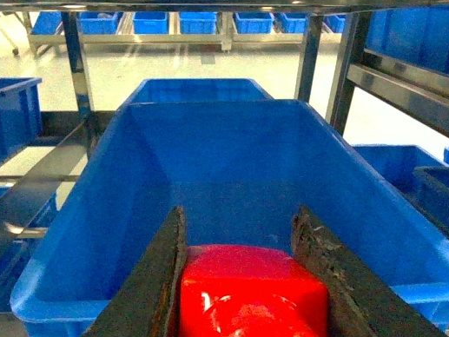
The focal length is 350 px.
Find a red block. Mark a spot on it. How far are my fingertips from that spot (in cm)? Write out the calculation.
Where the fingertips would meet: pixel (237, 217), depth ≈ 10.1 cm
Red block: pixel (254, 290), depth ≈ 7.1 cm
Ahead = object depth - fingertip depth = 7.1 - 10.1 = -3.0 cm
Right of the fingertips ≈ 0.1 cm
Down from the fingertips ≈ 0.8 cm
Straight-line distance = sqrt(ahead^2 + right^2 + down^2) = sqrt((-3.0)^2 + 0.1^2 + 0.8^2) = 3.1 cm
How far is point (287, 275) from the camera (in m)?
0.08
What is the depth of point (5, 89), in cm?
82.5
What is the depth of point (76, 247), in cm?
32.4
